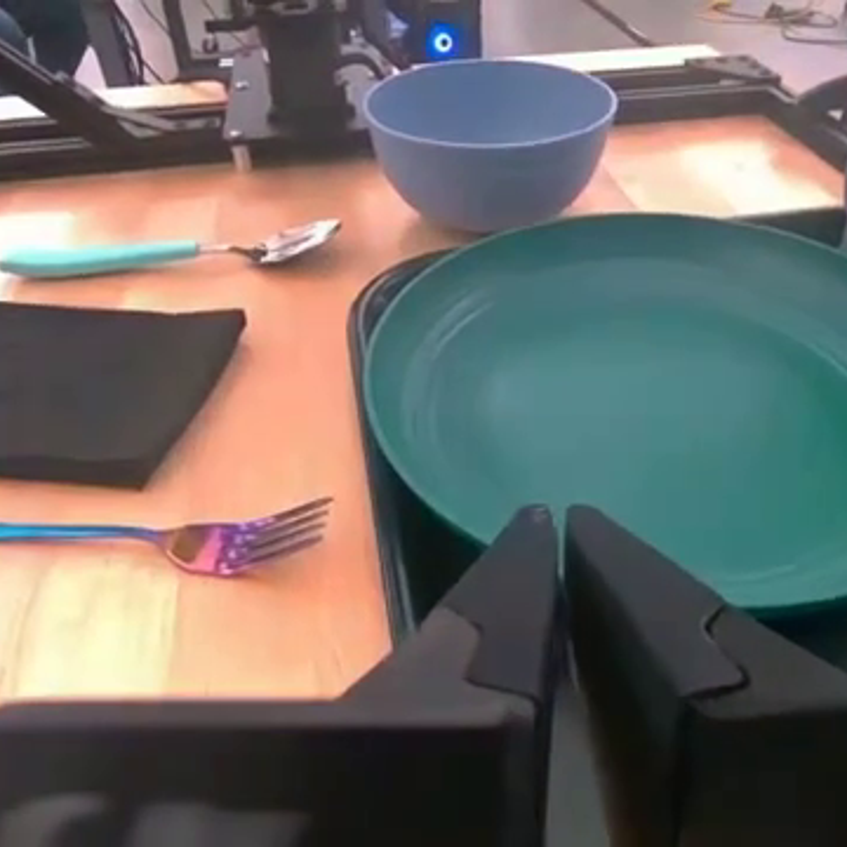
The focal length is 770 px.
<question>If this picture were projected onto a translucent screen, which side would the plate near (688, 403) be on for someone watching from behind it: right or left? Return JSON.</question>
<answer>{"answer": "left"}</answer>
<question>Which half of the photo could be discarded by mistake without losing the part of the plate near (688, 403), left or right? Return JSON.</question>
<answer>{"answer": "left"}</answer>
